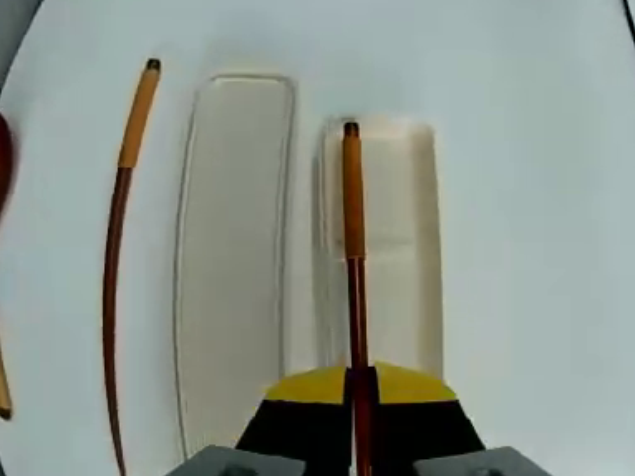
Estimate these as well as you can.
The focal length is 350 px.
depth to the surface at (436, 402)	8.2 centimetres
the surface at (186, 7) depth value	17.0 centimetres
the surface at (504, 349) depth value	16.9 centimetres
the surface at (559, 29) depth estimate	19.7 centimetres
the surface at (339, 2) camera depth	17.9 centimetres
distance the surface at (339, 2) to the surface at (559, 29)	18.8 centimetres
